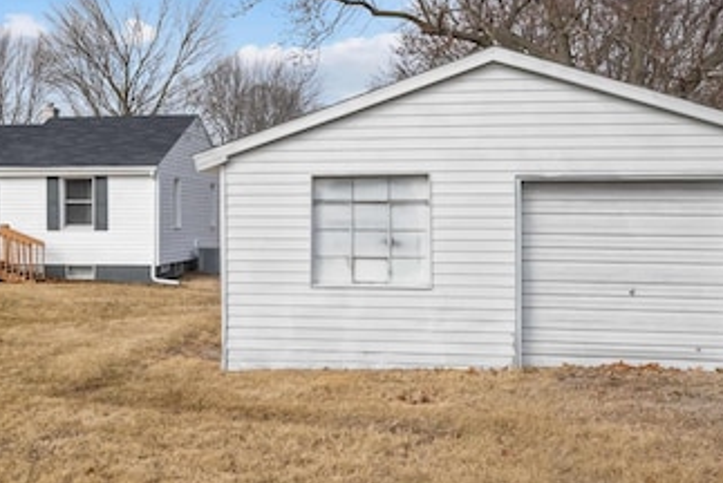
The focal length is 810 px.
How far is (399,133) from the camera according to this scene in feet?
29.1

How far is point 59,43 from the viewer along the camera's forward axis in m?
34.6

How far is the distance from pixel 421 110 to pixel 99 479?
536 centimetres

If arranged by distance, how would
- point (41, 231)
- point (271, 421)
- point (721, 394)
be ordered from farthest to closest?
point (41, 231) → point (721, 394) → point (271, 421)

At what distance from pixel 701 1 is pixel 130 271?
14.6 metres

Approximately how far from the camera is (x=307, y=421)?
6652 millimetres

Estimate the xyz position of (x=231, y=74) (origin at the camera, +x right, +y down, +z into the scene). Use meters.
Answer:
(-6.77, -8.65, 41.39)

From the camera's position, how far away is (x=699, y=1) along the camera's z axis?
19787mm

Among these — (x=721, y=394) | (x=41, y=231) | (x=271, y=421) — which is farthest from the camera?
(x=41, y=231)

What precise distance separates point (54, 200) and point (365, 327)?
11994 millimetres

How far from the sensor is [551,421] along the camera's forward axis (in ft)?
22.1

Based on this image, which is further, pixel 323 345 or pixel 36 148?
pixel 36 148

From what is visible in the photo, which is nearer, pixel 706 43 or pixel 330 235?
pixel 330 235

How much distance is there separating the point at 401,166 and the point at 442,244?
940 millimetres

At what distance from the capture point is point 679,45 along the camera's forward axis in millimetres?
19566

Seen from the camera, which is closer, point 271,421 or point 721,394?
point 271,421

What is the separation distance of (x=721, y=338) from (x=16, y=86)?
39.1 meters

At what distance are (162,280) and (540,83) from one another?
1199 centimetres

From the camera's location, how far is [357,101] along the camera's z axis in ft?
28.8

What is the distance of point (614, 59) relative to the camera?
66.8 ft

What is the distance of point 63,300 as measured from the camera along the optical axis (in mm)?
14609

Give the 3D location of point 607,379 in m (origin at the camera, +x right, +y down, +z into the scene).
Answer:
(2.35, 1.33, 8.40)

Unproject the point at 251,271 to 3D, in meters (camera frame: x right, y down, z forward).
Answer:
(-1.24, 0.33, 9.00)
